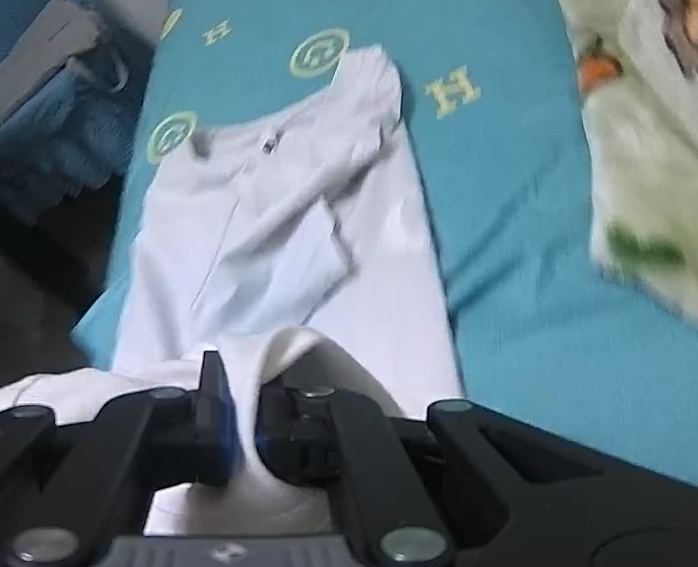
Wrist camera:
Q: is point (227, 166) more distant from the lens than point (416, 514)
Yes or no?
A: yes
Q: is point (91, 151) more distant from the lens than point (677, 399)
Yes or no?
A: yes
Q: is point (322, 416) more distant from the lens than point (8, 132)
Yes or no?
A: no
